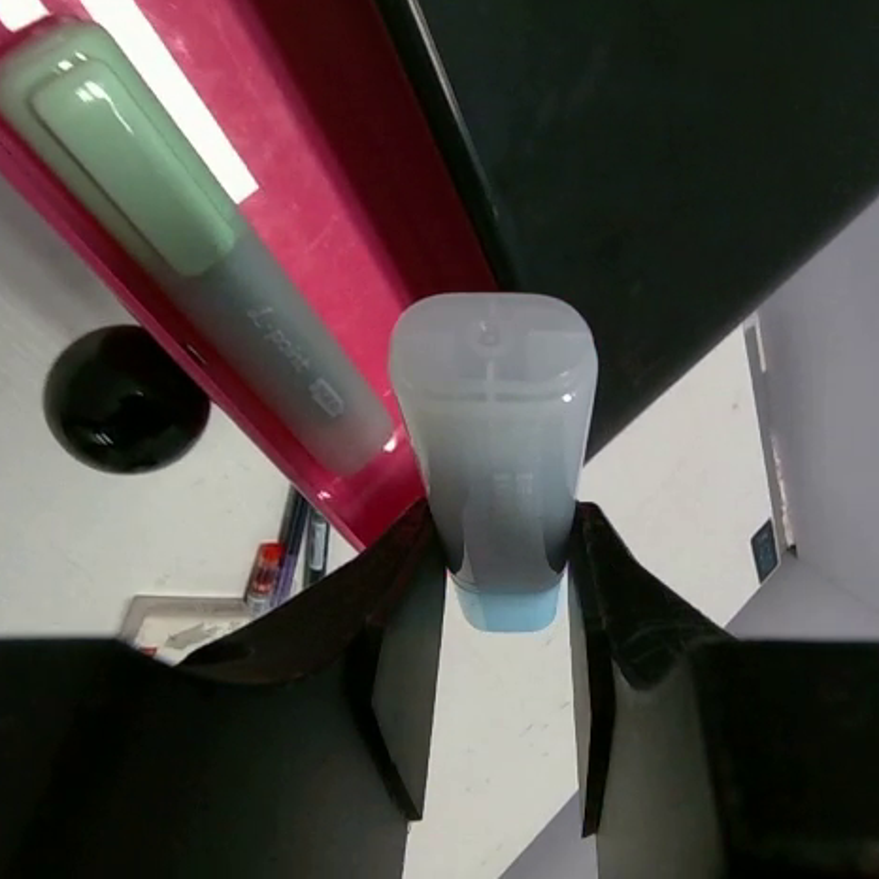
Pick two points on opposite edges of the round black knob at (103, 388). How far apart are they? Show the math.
True size ≈ 2.9 cm
Edges: (66, 349), (172, 460)
Size in the image = √((172 − 66)² + (460 − 349)²) = 153 px
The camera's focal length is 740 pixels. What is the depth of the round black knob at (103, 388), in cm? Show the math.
Distance = focal length × true size ÷ size in the image = 740 × 2.9 ÷ 153 = 14.0 cm
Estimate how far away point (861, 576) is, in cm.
79.1
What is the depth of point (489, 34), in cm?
13.1
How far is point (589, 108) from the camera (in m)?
0.15
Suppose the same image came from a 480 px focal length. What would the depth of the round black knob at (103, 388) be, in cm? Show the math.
Distance = focal length × true size ÷ size in the image = 480 × 2.9 ÷ 153 = 9.1 cm
